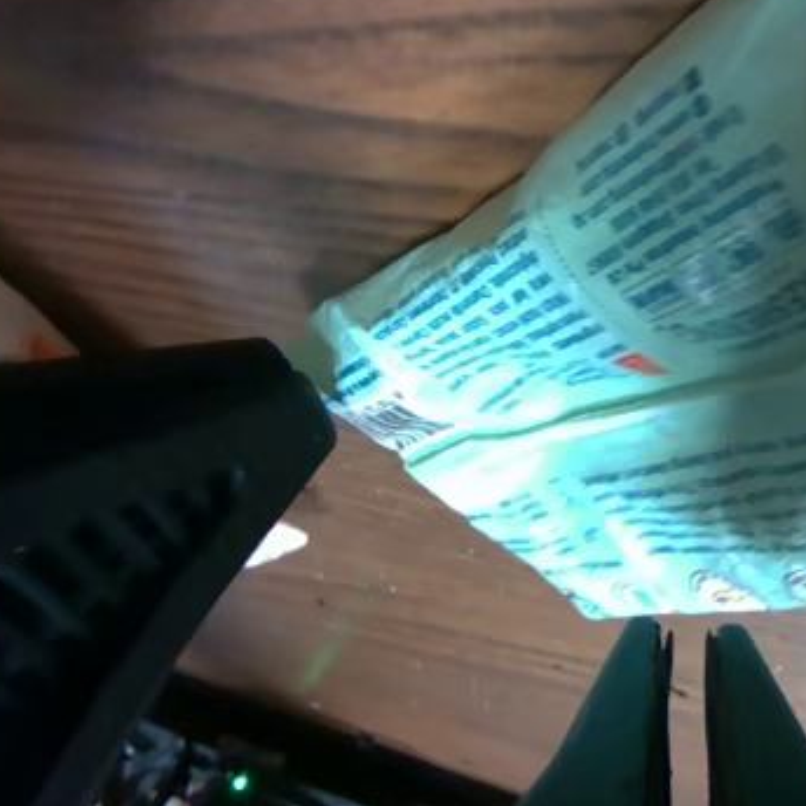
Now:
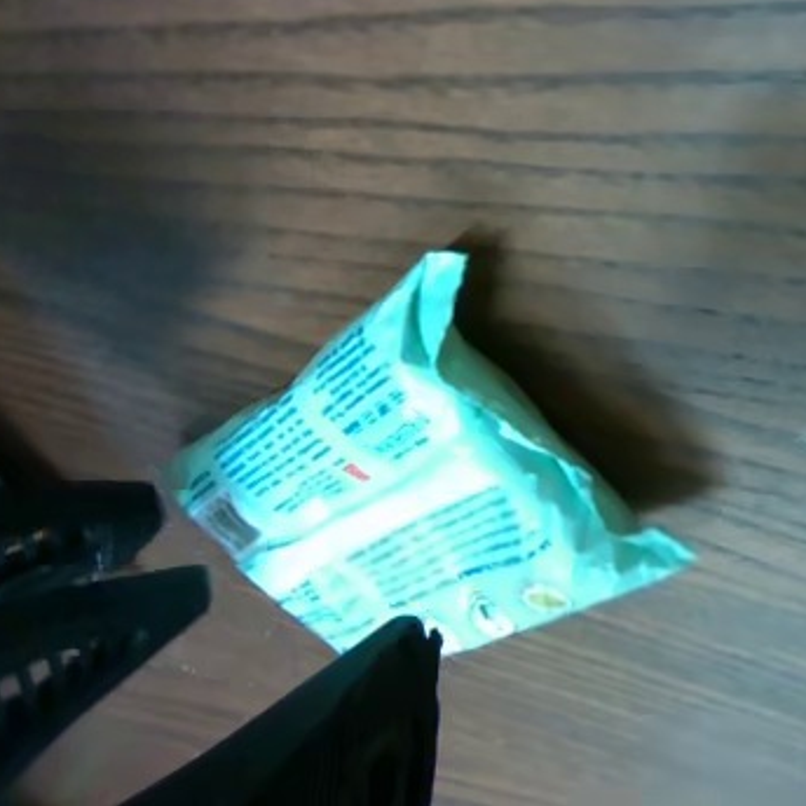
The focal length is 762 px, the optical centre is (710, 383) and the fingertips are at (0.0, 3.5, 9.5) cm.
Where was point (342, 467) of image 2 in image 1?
[616, 358]
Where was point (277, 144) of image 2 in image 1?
out of view
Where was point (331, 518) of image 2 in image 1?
[567, 416]
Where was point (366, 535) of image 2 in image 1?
[629, 454]
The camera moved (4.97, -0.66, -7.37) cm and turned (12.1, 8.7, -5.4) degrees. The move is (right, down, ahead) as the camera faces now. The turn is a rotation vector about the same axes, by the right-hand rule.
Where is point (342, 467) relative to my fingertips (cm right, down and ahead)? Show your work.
Same point in image 1: (616, 358)
Lens distortion: small
Corrected for the turn = (616, 358) rotated by (-12.1, -8.7, 5.4) degrees = (488, 507)
Parallax in x = 488 - 342 = 146 px
Pixels from centre = 488 - 710 = -222 px
Depth = (focal length * move right - pixels from centre * move ahead) / parallax = (762 * 4.97 - (-222) * (-7.37)) / 146 = (3787.14 - 1636.14) / 146 = 2151 / 146 = 14.7 cm
Right of the camera = (x - centre x) * depth / focal length = (342 - 710) * 14.7 / 762 = -7.1 cm
Down from the camera = (y - centre y) * depth / focal length = (467 - 383) * 14.7 / 762 = 1.6 cm
From the fingertips = (right, down, depth) - fingertips = (-7.1, 1.6, 14.7) - (0.0, 3.5, 9.5) = (-7.1, -1.9, 5.2) cm
Between the fingers? no
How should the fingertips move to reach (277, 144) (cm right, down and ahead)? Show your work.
Same point in image 1: out of view, so can't triangulate
Depth by eye: about 14.9 cm
Right of the camera = (x - centre x) * depth / focal length = (277 - 710) * 14.9 / 762 = -8.5 cm
Down from the camera = (y - centre y) * depth / focal length = (144 - 383) * 14.9 / 762 = -4.7 cm
From the fingertips = (right, down, depth) - fingertips = (-8.5, -4.7, 14.9) - (0.0, 3.5, 9.5) = (-8.5, -8.2, 5.4) cm
Between the fingers? no
